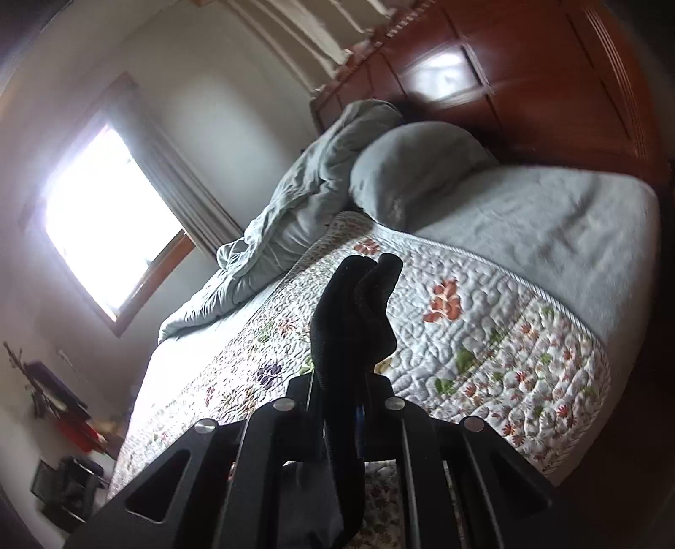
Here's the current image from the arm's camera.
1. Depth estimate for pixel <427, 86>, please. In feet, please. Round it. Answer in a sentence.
Looking through the camera, pixel <427, 86> is about 2 feet away.
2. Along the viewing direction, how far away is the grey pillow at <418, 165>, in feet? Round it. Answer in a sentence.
The distance between the lens and the grey pillow at <418, 165> is 2 feet.
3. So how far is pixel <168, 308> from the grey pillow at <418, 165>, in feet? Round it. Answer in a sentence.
Between pixel <168, 308> and the grey pillow at <418, 165>, the distance is 8 feet.
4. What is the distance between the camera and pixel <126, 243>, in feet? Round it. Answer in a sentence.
The z-distance from the camera to pixel <126, 243> is 6 feet.
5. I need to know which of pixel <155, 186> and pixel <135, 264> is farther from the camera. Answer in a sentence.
Of pixel <155, 186> and pixel <135, 264>, the more distant from the viewpoint is pixel <135, 264>.
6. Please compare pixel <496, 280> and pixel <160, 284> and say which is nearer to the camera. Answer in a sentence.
From the camera's viewpoint, the closer of pixel <496, 280> and pixel <160, 284> is pixel <496, 280>.
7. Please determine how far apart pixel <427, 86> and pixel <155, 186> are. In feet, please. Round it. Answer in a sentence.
The distance of pixel <427, 86> from pixel <155, 186> is about 7 feet.
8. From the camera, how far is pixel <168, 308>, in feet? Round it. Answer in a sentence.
Pixel <168, 308> has a depth from the camera of 7 feet.
